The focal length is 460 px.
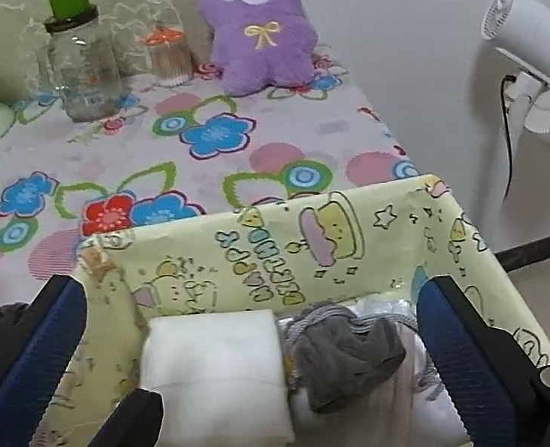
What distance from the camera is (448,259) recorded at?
0.224 meters

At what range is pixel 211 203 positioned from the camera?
40.4cm

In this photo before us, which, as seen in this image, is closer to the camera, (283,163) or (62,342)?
(62,342)

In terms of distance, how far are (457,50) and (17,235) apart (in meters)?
0.730

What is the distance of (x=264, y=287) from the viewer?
0.859 feet

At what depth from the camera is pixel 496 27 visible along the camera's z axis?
0.574 metres

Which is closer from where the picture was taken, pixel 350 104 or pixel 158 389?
pixel 158 389

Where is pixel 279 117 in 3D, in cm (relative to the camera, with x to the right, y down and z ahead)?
(0.5, -11.8, 50.9)

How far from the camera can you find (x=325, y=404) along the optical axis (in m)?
0.205

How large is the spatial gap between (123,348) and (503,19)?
2.032 feet

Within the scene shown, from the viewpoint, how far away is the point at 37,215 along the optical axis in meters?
0.415

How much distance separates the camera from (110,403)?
0.639ft

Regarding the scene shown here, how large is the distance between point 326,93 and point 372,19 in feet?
0.761

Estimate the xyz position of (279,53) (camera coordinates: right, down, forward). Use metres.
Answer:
(0.007, -0.206, 0.537)

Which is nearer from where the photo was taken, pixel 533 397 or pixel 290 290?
pixel 533 397

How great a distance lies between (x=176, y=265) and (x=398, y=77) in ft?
2.062

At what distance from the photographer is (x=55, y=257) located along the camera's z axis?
368 millimetres
